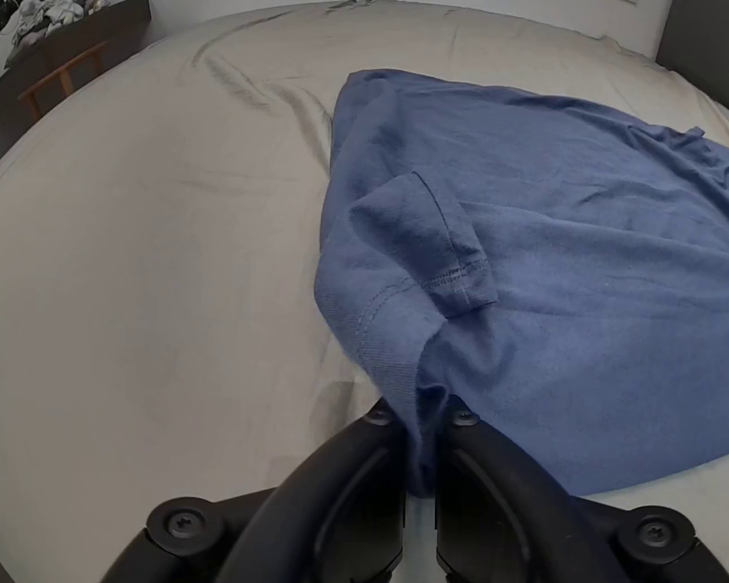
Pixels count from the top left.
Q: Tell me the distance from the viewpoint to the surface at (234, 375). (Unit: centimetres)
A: That's 13.7 cm.
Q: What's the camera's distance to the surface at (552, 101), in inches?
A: I'd say 10.6 in.
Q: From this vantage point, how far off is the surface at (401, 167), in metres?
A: Roughly 0.206 m.
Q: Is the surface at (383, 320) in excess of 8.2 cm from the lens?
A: yes
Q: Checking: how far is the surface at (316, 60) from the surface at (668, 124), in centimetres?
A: About 53.7 cm, straight-line.
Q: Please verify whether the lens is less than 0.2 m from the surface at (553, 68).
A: no
